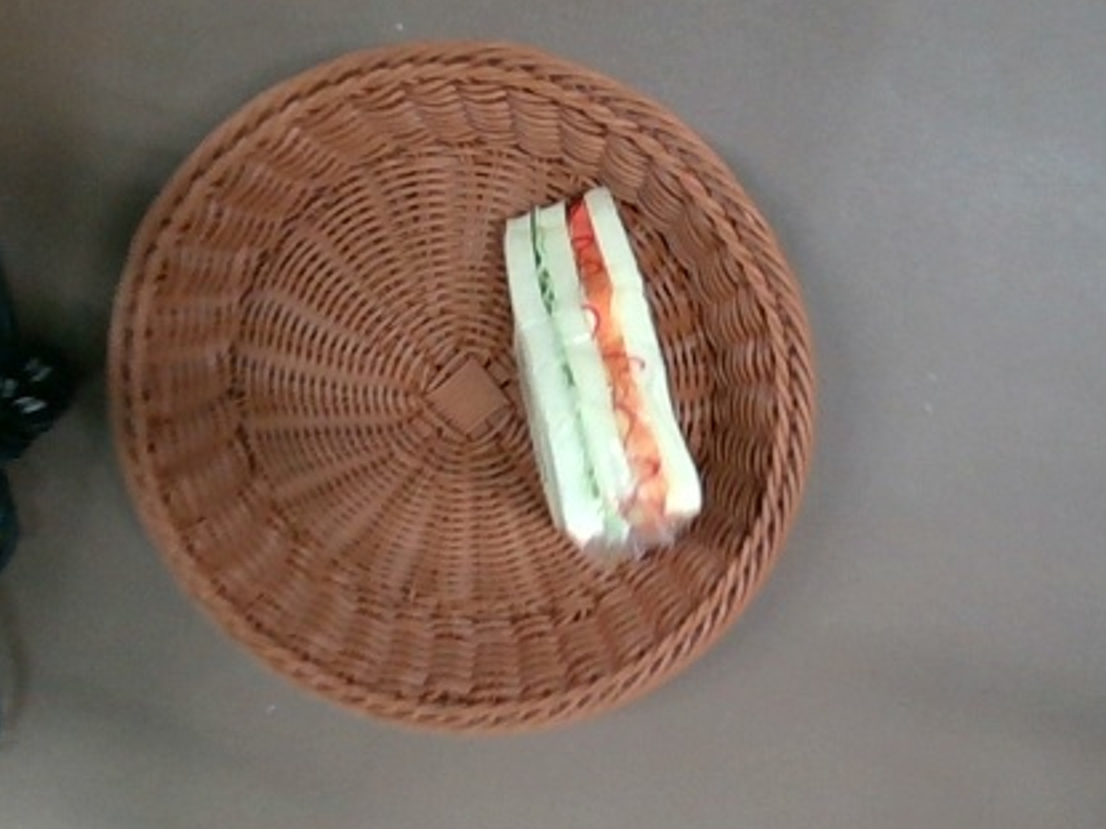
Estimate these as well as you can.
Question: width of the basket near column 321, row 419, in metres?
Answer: roughly 0.292 metres

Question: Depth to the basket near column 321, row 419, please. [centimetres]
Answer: roughly 47.2 centimetres

